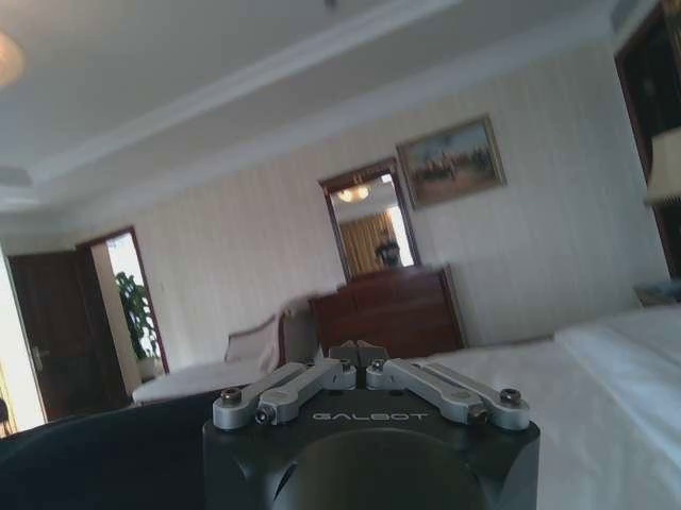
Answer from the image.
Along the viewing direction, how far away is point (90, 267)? 5.01m
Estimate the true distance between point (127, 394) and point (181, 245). 2.06m
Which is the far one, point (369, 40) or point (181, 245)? Point (181, 245)
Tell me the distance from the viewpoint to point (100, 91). 2.75m
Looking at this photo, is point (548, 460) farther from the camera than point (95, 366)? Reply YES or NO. NO
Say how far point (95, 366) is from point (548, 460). 5.16m
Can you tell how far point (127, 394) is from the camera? 5.03m
